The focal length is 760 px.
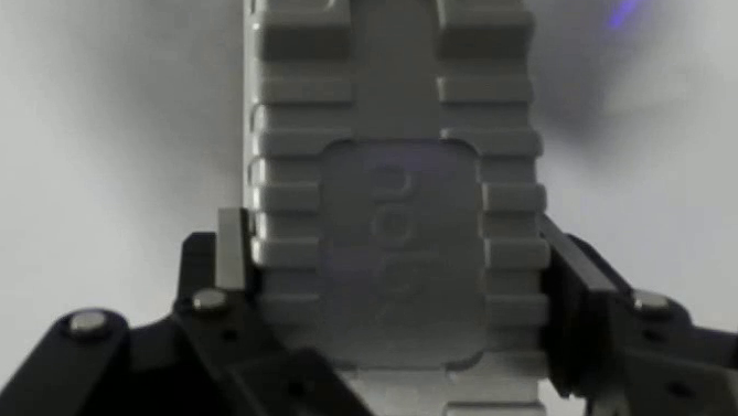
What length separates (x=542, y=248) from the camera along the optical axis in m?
0.15

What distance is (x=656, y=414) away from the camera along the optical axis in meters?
0.10

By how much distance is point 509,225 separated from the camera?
14.5cm

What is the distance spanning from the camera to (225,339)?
0.375 feet

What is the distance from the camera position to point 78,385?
3.94 inches

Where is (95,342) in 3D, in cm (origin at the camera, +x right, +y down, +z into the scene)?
(-4.1, 2.1, 11.0)

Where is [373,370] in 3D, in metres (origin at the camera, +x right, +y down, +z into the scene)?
(0.000, 0.029, 0.140)

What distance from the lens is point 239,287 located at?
0.13m

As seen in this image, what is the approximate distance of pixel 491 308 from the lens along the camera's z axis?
0.473 feet

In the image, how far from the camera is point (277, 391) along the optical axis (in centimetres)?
9.6

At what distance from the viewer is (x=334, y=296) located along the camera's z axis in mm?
138
